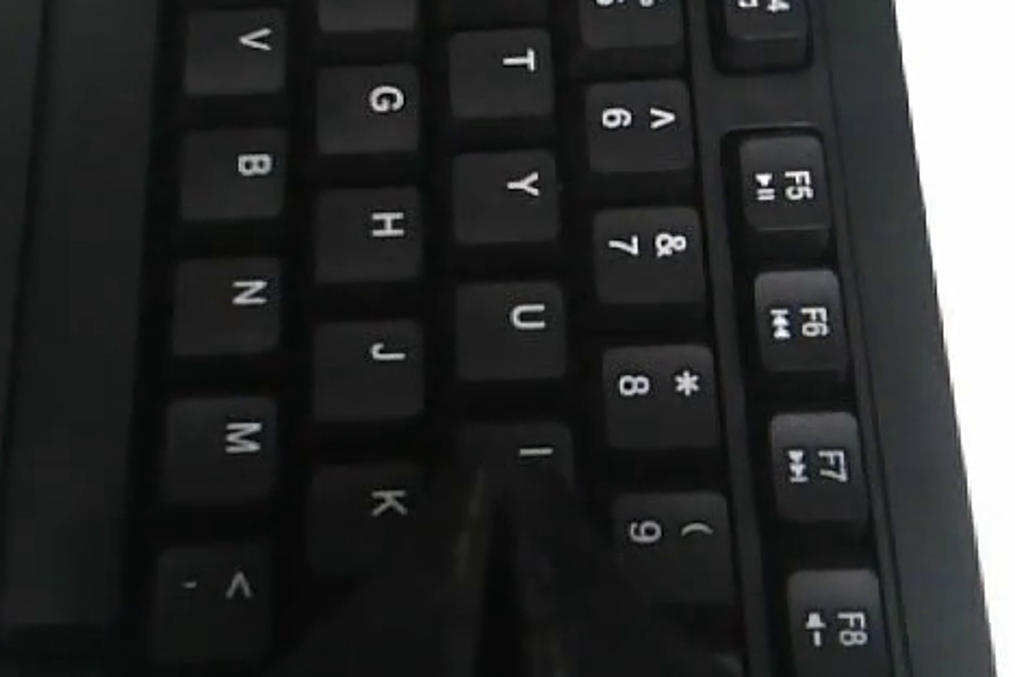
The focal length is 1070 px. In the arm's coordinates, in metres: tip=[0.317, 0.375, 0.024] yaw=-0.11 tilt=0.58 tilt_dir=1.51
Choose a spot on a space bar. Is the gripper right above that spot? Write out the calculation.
Space bar: pixel (79, 333)
Going straight down, the gripper lands at: (497, 597)
Error right in the image ≈ -0.057 m
Error up in the image ≈ 0.033 m
Image right, in the arm's axes = (cos(yaw), sin(yaw)) = (cos(-0.11), sin(-0.11)) = (0.994, -0.110)
Image up, in the arm's axes = (-sin(yaw), cos(yaw)) = (0.110, 0.994)
Move = error right × image right + error up × image up = -0.057 × (0.994, -0.110) + 0.033 × (0.110, 0.994) = (-0.053, 0.039) m
New position = tip + move = (0.317, 0.375) + (-0.053, 0.039) = (0.264, 0.414) m
Length of the move = √((-0.053)² + 0.039²) = 0.066 m
Lined up (within 0.02 m)? 0.066 ≥ 0.02, so no
